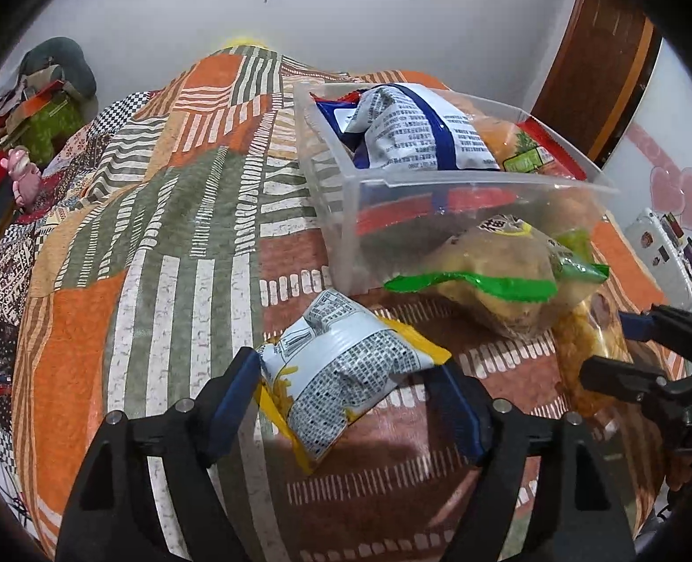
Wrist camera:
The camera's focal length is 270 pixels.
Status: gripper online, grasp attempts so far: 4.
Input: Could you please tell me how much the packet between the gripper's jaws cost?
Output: I'm sorry, but I can't tell the price of the packet from this photo.
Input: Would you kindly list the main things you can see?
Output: I can see a clear plastic container of packets, several more packets outside it, black gripper jaws, a patterned cloth, a pink toy and a pile of items in the background.
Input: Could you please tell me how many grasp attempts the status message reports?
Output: The status message reports 4 grasp attempts so far.
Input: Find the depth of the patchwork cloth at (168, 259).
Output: About 146 mm.
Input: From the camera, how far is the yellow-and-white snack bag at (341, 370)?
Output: About 93 mm.
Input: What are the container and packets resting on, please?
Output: They are resting on a patchwork-patterned cloth in orange, green, brown and white.
